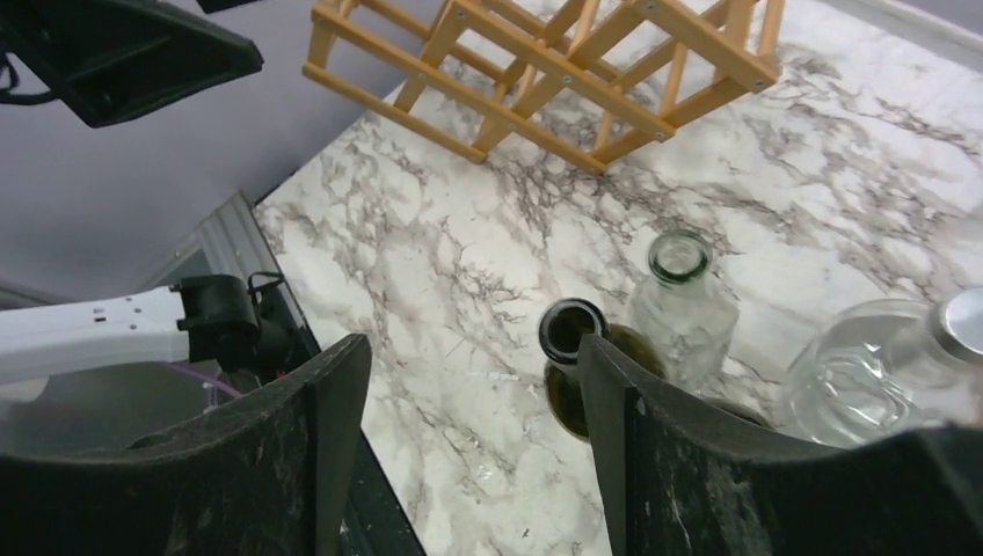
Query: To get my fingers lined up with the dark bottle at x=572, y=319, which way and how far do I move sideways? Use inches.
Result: Should be 1.5in right.
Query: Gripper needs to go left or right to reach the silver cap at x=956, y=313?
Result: Hmm, right.
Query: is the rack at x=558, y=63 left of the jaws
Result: No
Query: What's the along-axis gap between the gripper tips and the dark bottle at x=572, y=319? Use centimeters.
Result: Something like 4.3cm.
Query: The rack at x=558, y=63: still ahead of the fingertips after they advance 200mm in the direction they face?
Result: Yes
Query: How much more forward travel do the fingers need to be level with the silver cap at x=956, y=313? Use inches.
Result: 1.8in forward.
